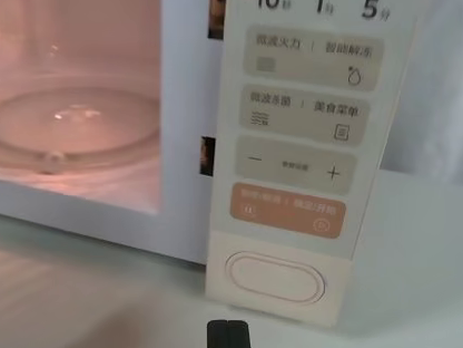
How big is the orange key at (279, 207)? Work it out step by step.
Real span ~ 5.8 cm
Endpoints: (232, 198), (342, 221)
Apparent span = sqrt((342 - 232)**2 + (221 - 198)**2) = 112 px
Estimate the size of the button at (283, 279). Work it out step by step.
Real span ~ 5.8 cm
Endpoints: (226, 266), (324, 289)
Apparent span = sqrt((324 - 226)**2 + (289 - 266)**2) = 101 px
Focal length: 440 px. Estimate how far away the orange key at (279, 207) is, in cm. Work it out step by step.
Depth = focal length * real span / apparent span = 440 * 5.8 / 112 = 22.8 cm
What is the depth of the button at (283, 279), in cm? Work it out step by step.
Depth = focal length * real span / apparent span = 440 * 5.8 / 101 = 25.3 cm
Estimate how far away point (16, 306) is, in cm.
27.7
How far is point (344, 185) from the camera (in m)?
0.215
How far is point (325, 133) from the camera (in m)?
0.206
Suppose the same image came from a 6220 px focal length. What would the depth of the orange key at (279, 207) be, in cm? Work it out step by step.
Depth = focal length * real span / apparent span = 6220 * 5.8 / 112 = 322.1 cm
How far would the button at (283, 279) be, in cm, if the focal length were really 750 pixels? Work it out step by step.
Depth = focal length * real span / apparent span = 750 * 5.8 / 101 = 43.1 cm
